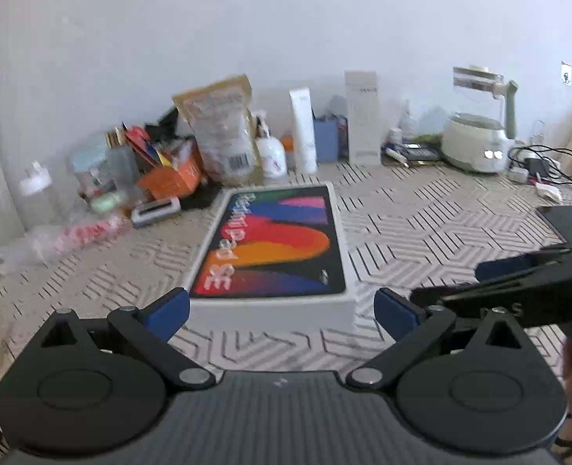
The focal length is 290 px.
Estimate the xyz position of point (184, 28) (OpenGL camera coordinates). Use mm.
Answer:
(-241, 485, -548)

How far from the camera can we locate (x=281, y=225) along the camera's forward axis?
370mm

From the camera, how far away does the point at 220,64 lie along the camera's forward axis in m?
0.602

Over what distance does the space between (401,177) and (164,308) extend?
0.554 metres

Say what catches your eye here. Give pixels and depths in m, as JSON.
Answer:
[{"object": "tall white carton", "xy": [362, 117], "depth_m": 0.569}, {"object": "white tube", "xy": [303, 129], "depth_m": 0.573}, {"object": "blue holder", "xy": [327, 138], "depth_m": 0.632}, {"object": "pump bottle", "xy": [272, 152], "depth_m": 0.592}, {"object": "flat Redmi Pad SE box", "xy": [272, 250], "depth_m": 0.328}, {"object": "kettle", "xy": [480, 129], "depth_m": 0.480}]

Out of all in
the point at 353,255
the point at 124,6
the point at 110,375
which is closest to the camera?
the point at 110,375

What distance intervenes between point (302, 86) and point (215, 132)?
0.820 feet

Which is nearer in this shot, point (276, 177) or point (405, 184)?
point (405, 184)

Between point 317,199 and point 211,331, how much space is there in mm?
238

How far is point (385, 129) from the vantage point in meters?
0.693

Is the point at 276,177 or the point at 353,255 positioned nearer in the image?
the point at 353,255

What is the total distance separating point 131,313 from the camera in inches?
3.60

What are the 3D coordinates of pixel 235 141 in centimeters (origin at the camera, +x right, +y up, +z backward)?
(-9.7, 17.5, -54.2)

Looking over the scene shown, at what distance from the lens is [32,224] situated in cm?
44.0

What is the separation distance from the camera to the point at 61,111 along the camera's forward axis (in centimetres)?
60.6

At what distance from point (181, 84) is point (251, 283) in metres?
0.572

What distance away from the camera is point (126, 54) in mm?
562

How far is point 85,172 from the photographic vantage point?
1.606 ft
